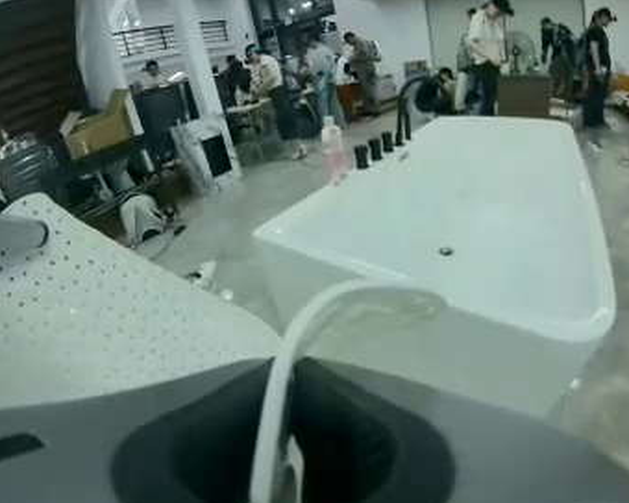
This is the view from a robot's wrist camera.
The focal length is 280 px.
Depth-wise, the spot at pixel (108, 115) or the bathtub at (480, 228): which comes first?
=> The bathtub at (480, 228)
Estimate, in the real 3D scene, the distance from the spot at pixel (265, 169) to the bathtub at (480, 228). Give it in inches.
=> 104.2 inches
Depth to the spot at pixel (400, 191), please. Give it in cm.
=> 103.1 centimetres
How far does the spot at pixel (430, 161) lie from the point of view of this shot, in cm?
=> 123.0 centimetres
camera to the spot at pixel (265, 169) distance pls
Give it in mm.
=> 3295 millimetres
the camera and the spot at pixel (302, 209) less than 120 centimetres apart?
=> Yes
